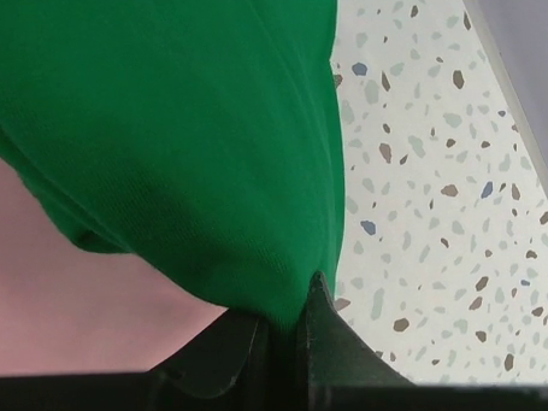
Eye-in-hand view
Prompt: Looking at this photo, what's the depth of the green t-shirt at (x=165, y=111) in inches? Leave out the unit.
Response: 4.9

Prompt: Straight-line distance, point (x=422, y=171) to the green t-shirt at (x=165, y=111) in inches? Leave out the unit.
Response: 14.7

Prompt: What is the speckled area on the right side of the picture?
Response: It is a pale, terrazzo-patterned surface with scattered grey, brown and blue flecks.

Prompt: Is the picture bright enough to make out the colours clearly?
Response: Yes, the scene is lit well enough that the colours show clearly.

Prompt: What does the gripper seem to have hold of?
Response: It is pinching a piece of green fabric between its dark fingers.

